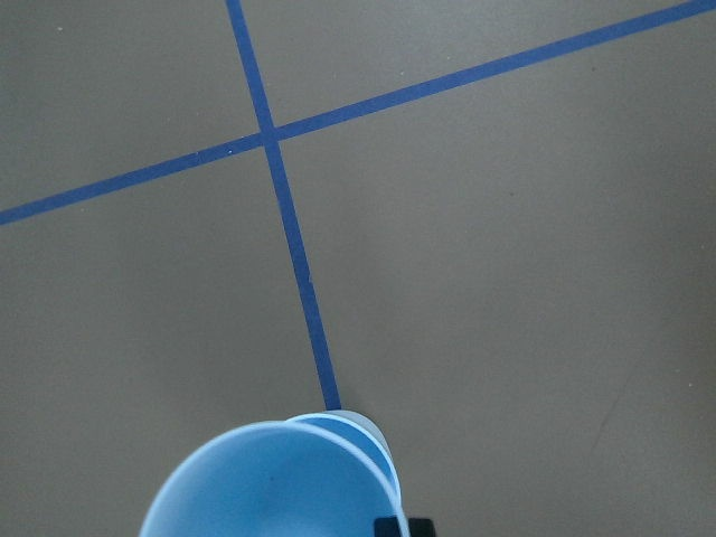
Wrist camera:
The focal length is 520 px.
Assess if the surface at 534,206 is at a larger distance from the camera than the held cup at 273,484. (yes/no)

Yes.

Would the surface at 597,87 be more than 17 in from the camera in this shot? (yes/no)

No.

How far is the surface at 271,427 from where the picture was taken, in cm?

19.4 cm.

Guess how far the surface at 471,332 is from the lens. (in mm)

324 mm.

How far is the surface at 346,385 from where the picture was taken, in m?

0.329 m.

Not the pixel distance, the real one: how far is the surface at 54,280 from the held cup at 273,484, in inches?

9.5 in.

